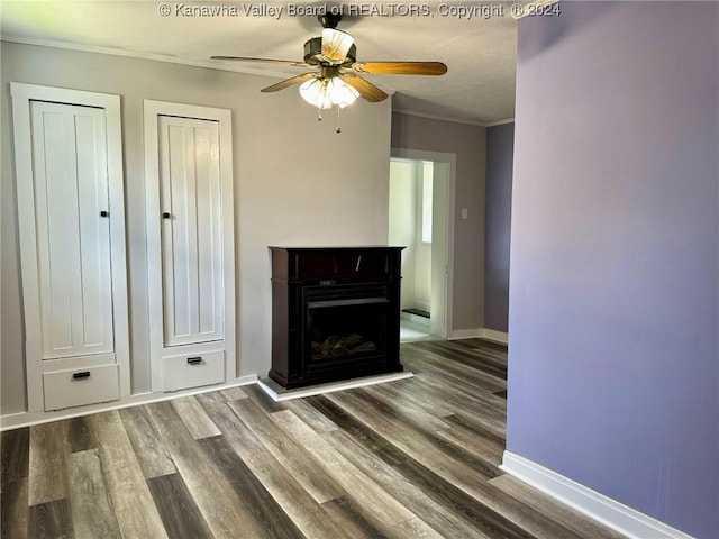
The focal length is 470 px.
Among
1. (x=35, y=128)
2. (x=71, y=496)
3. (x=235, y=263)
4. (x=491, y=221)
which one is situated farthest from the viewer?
(x=491, y=221)

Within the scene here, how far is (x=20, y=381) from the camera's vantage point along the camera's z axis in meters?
2.98

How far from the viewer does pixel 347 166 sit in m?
4.03

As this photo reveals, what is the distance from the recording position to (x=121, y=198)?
3.17m

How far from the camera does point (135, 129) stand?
10.5 ft

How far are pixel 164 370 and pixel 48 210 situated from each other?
4.32ft

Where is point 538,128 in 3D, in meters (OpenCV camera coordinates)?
(0.88, -0.69, 2.27)

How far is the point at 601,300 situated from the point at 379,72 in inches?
62.9

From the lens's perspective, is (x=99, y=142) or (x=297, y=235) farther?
(x=297, y=235)

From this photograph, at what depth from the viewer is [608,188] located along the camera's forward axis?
6.55ft

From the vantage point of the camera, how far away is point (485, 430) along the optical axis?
2932 mm

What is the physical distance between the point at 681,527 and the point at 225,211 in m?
3.18

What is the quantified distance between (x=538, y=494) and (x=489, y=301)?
3468 mm

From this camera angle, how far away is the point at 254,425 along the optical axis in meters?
2.99

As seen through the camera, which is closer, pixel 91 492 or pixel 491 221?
pixel 91 492

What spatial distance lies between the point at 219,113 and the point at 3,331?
203 cm

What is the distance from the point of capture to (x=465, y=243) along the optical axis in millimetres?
5488

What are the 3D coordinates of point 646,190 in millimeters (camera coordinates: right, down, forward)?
(1149, -317, 1862)

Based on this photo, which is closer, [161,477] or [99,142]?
[161,477]

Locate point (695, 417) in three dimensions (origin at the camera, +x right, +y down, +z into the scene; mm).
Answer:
(1261, 553, 1742)

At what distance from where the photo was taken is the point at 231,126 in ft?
11.6

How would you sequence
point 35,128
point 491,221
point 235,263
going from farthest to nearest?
1. point 491,221
2. point 235,263
3. point 35,128

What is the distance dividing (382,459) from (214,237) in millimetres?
2020
